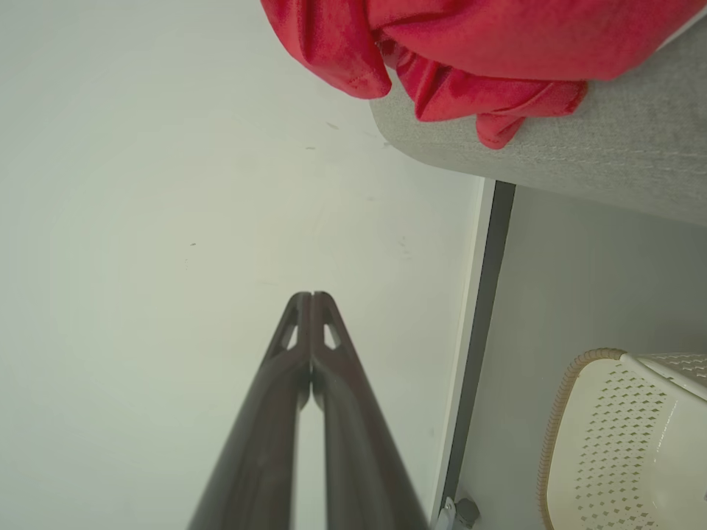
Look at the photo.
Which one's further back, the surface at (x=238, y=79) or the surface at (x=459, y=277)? surface at (x=459, y=277)
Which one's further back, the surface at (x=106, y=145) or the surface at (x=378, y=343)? surface at (x=378, y=343)
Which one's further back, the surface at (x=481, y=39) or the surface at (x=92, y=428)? surface at (x=92, y=428)
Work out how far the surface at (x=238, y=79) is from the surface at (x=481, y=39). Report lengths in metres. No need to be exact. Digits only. 0.48
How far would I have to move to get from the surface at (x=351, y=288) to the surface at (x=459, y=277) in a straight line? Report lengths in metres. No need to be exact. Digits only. 0.22
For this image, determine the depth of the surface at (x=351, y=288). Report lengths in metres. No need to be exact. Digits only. 0.69
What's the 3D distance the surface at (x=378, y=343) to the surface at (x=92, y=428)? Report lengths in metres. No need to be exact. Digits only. 0.63
